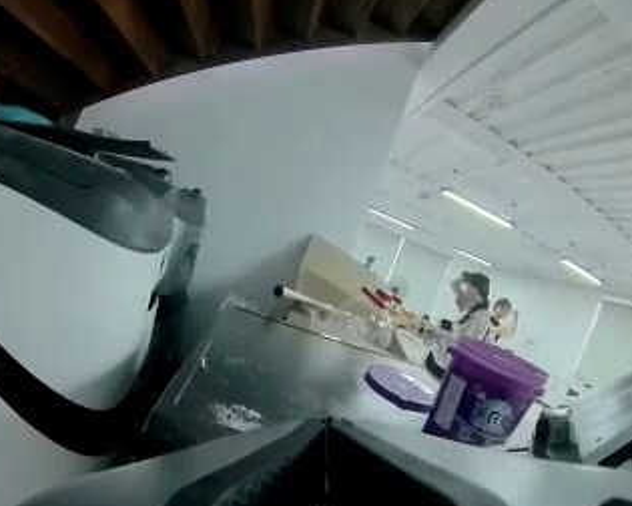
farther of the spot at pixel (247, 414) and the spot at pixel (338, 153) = The spot at pixel (338, 153)
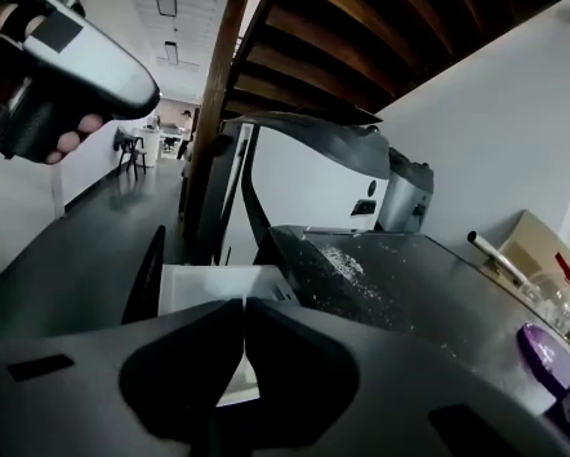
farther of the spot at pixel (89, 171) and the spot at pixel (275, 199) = The spot at pixel (89, 171)
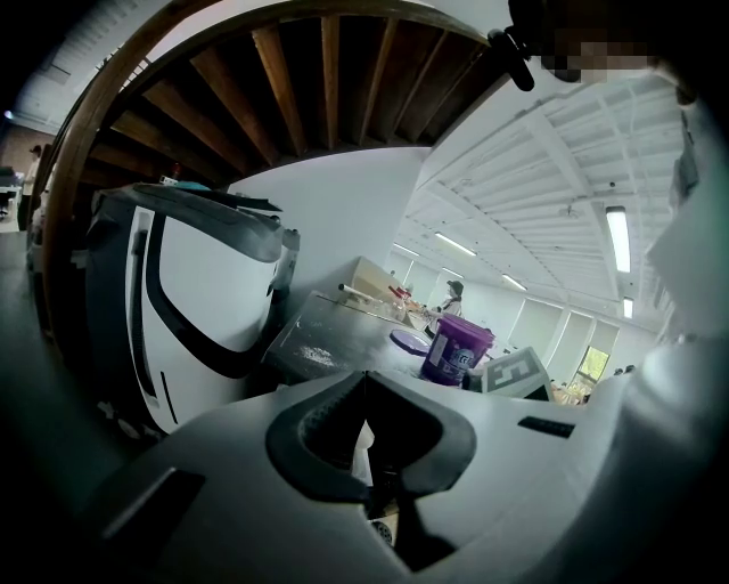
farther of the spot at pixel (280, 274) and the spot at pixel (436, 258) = The spot at pixel (436, 258)
